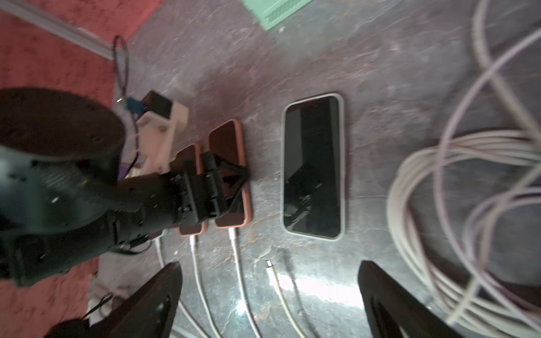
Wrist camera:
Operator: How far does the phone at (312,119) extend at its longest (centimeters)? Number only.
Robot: 15.2
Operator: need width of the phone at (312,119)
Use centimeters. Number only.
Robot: 7.5
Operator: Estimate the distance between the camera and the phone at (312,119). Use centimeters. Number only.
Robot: 22.8
